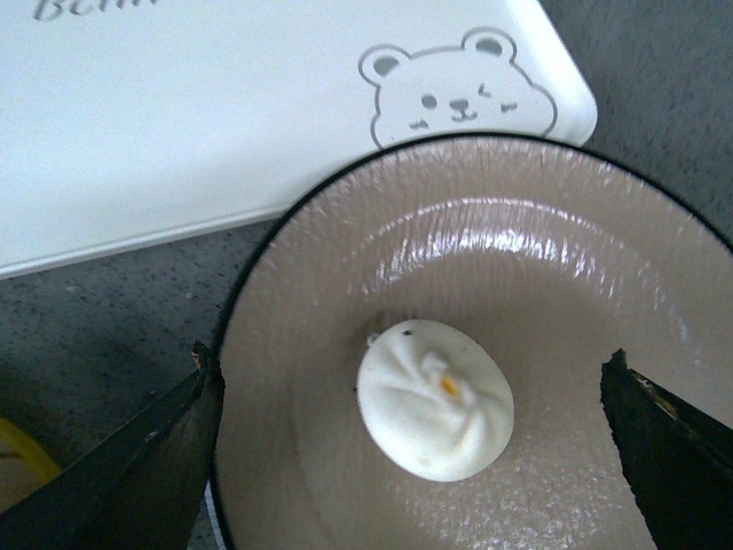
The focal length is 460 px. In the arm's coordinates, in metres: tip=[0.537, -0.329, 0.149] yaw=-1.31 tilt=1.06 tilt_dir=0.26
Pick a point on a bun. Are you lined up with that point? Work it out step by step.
Bun: pixel (435, 399)
Spot straight below the gripper: (387, 438)
Error right in the image ≈ 0.017 m
Error up in the image ≈ 0.012 m
Image right, in the arm's axes = (cos(yaw), sin(yaw)) = (cos(-1.31), sin(-1.31)) = (0.258, -0.966)
Image up, in the arm's axes = (-sin(yaw), cos(yaw)) = (0.966, 0.258)
Move = error right × image right + error up × image up = 0.017 × (0.258, -0.966) + 0.012 × (0.966, 0.258) = (0.016, -0.013) m
Target = tip + move = (0.537, -0.329) + (0.016, -0.013) = (0.553, -0.342) m
Length of the move = √(0.016² + (-0.013)²) = 0.021 m
Lined up (within 0.02 m)? 0.021 ≥ 0.02, so no
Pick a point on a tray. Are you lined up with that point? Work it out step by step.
Tray: pixel (230, 127)
Spot straight below the gripper: (387, 438)
Error right in the image ≈ -0.083 m
Error up in the image ≈ 0.168 m
Image right, in the arm's axes = (cos(yaw), sin(yaw)) = (cos(-1.31), sin(-1.31)) = (0.258, -0.966)
Image up, in the arm's axes = (-sin(yaw), cos(yaw)) = (0.966, 0.258)
Move = error right × image right + error up × image up = -0.083 × (0.258, -0.966) + 0.168 × (0.966, 0.258) = (0.141, 0.124) m
Target = tip + move = (0.537, -0.329) + (0.141, 0.124) = (0.678, -0.205) m
Length of the move = √(0.141² + 0.124²) = 0.188 m
Lined up (within 0.02 m)? 0.188 ≥ 0.02, so no
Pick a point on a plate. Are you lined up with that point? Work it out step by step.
Plate: pixel (538, 229)
Spot straight below the gripper: (387, 438)
Error right in the image ≈ 0.066 m
Error up in the image ≈ 0.086 m
Image right, in the arm's axes = (cos(yaw), sin(yaw)) = (cos(-1.31), sin(-1.31)) = (0.258, -0.966)
Image up, in the arm's axes = (-sin(yaw), cos(yaw)) = (0.966, 0.258)
Move = error right × image right + error up × image up = 0.066 × (0.258, -0.966) + 0.086 × (0.966, 0.258) = (0.100, -0.042) m
Target = tip + move = (0.537, -0.329) + (0.100, -0.042) = (0.637, -0.371) m
Length of the move = √(0.100² + (-0.042)²) = 0.108 m
Lined up (within 0.02 m)? 0.108 ≥ 0.02, so no
